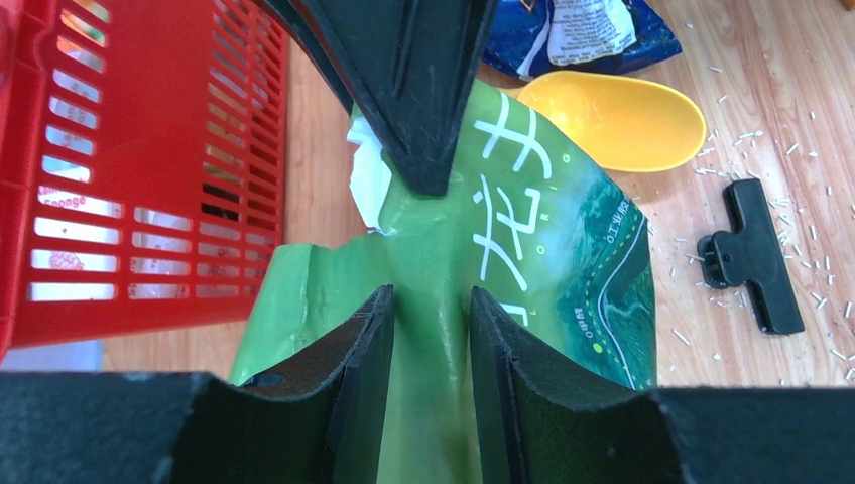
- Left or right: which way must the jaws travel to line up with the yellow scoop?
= right
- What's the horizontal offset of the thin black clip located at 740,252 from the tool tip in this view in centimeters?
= right by 19.4
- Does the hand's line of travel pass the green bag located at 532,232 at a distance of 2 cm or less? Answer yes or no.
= no
